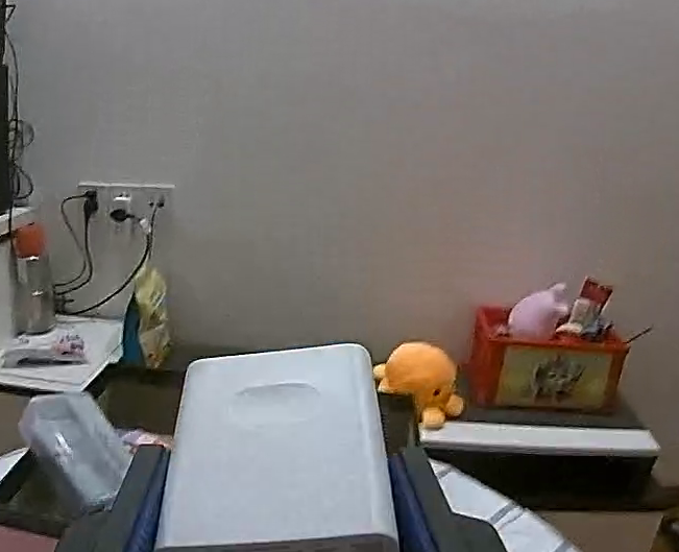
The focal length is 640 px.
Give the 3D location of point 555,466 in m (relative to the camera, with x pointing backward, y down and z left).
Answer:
(-1.209, 0.378, -0.442)

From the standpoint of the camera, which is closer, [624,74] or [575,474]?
[575,474]

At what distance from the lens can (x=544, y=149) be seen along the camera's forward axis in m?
1.415

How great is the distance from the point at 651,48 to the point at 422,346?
902mm

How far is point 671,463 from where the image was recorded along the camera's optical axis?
1.604 meters

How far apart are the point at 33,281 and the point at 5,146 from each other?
13.00 inches

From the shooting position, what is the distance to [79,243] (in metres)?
1.487

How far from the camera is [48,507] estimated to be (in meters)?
0.408

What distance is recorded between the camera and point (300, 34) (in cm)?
136.6

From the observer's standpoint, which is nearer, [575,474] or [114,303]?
[575,474]

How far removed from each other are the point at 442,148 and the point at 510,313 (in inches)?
15.59

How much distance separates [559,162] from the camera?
55.88 inches

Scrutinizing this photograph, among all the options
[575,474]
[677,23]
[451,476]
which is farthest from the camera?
[677,23]

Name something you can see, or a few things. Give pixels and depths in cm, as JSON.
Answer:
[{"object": "white charger plug", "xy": [277, 476], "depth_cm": 10.2}]

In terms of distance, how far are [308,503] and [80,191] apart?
1525mm

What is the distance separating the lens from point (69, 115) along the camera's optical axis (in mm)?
1422

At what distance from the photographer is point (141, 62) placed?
1.388 m

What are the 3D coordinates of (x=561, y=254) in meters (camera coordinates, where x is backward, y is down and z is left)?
(-1.473, -0.055, -0.531)
